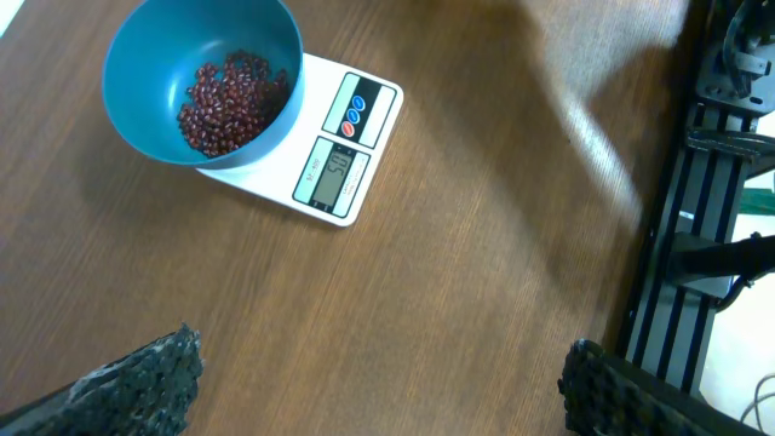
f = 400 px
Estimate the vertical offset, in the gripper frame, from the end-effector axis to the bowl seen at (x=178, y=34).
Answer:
up by 6.7 centimetres
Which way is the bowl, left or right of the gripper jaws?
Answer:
left
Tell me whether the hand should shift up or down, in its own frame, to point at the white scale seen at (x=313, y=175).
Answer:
down
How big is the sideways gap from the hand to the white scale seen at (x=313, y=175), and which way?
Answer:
left by 7.2 centimetres
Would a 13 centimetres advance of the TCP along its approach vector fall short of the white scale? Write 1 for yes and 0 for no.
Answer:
1
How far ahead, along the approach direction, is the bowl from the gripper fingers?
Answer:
about 32.9 centimetres
